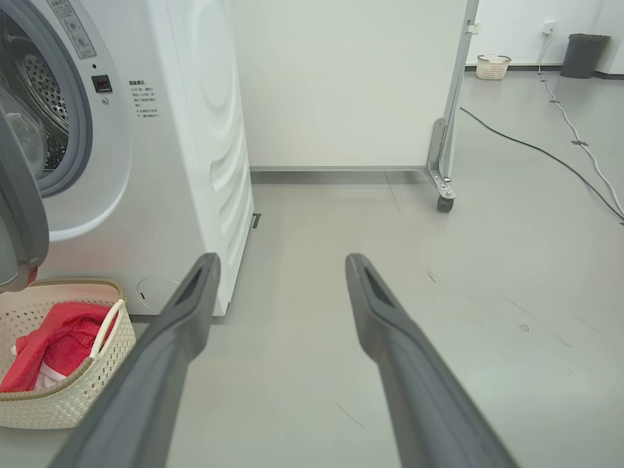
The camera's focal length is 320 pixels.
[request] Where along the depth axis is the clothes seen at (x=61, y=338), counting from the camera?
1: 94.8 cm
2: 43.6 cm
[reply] 2
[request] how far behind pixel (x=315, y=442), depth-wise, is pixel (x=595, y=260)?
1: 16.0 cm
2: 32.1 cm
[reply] 2
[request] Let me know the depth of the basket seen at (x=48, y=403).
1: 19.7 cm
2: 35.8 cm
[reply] 2
